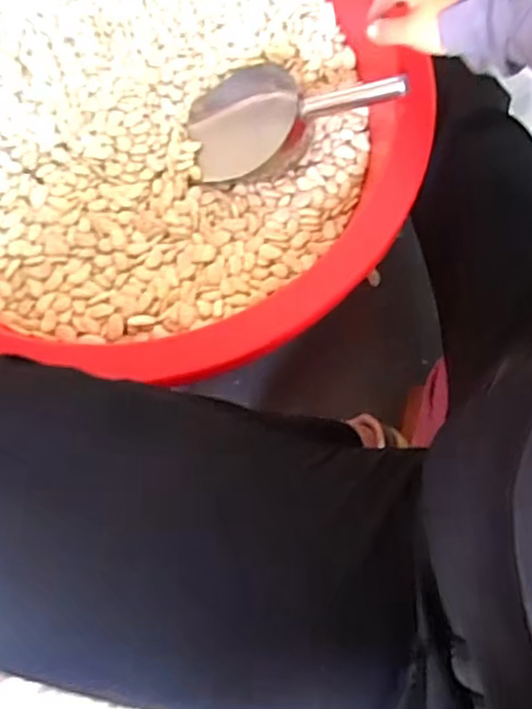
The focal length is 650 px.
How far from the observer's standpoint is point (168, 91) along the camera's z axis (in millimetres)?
730

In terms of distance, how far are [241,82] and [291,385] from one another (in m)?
0.342

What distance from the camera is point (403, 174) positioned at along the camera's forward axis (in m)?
0.598

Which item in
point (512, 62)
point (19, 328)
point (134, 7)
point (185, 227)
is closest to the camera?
point (512, 62)

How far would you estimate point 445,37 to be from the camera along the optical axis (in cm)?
50.1

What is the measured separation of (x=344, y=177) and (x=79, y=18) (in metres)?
0.363

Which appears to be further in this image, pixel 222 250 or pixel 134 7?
pixel 134 7

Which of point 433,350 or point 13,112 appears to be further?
point 433,350

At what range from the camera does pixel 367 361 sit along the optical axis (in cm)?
76.0

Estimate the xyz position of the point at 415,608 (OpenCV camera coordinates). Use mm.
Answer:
(88, 146, 390)

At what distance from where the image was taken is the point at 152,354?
1.732 ft

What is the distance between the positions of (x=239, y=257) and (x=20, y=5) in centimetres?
38.4

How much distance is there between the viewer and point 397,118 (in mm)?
609

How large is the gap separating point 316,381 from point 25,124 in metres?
0.420

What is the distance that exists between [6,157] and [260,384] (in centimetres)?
35.7

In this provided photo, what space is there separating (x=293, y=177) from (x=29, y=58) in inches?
12.49

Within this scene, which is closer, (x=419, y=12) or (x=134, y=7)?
(x=419, y=12)

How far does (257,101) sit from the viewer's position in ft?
2.263

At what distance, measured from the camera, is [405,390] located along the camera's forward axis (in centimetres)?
76.2

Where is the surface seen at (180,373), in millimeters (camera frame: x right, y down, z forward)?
(-66, 13, 524)

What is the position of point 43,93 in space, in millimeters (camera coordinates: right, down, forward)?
(-239, -283, 699)

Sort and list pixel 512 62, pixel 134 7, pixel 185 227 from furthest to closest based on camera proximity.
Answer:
pixel 134 7
pixel 185 227
pixel 512 62

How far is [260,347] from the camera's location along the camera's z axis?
1.730 feet
